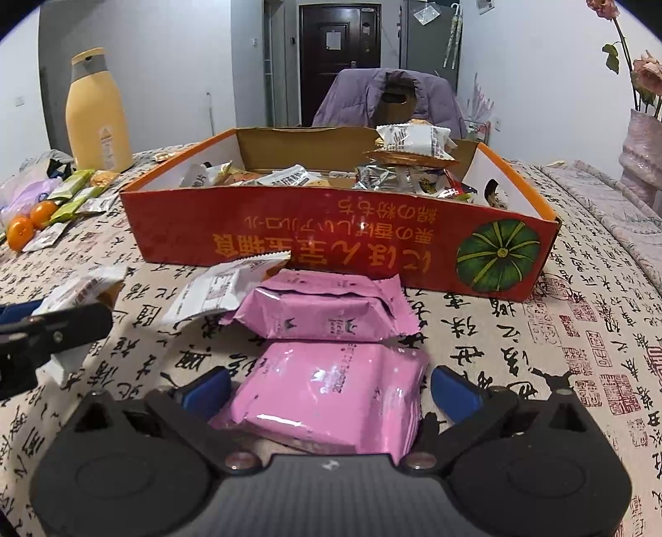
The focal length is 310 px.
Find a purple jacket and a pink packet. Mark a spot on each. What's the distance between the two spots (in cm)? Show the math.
Purple jacket: pixel (350, 103), depth ≈ 98.5 cm
Pink packet: pixel (297, 305), depth ≈ 14.5 cm
Gap across the image ≈ 73.9 cm
Depth gap = 98.5 − 14.5 = 84.0 cm
Distance = √(gap across the image² + depth gap²) = √(73.9² + 84.0²) = 111.9 cm
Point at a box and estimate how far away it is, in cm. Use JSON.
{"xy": [481, 250], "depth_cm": 17.8}
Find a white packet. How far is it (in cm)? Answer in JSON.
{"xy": [219, 289], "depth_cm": 16.0}
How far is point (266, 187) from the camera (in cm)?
17.4
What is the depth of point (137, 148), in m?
2.484
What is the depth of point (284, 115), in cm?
357.2
